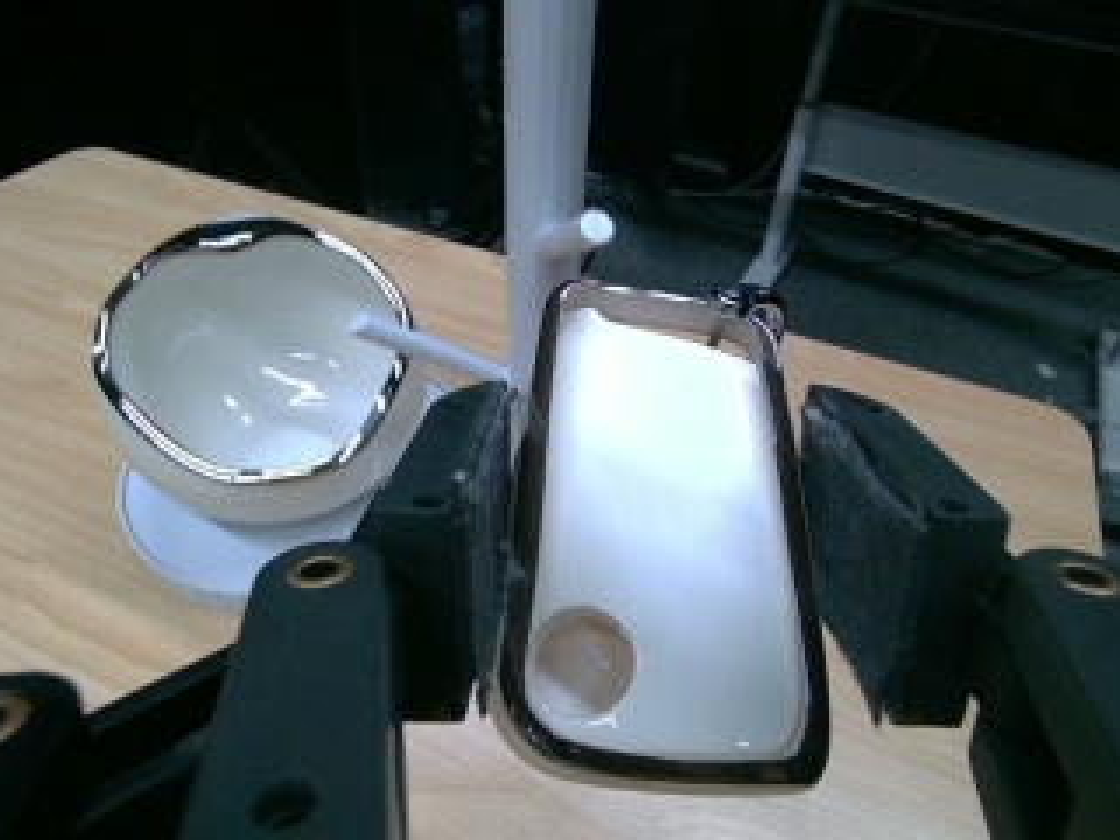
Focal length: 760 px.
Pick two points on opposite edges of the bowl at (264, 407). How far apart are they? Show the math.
True span ≈ 12.5 cm
Opposite edges: (222, 223), (295, 518)
Span in pixels = √((295 − 222)² + (518 − 223)²) = 304 px
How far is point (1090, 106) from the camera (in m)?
1.523
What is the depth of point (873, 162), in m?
1.518
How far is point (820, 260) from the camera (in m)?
1.792
